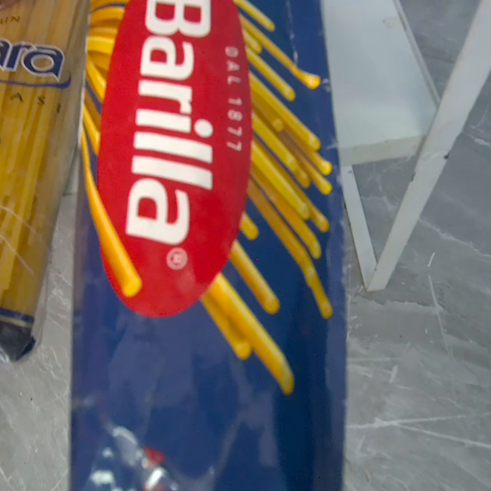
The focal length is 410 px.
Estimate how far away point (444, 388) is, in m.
0.26
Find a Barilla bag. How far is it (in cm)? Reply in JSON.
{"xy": [209, 264], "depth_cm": 6.5}
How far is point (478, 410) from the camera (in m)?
0.25
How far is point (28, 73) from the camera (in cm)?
17.2
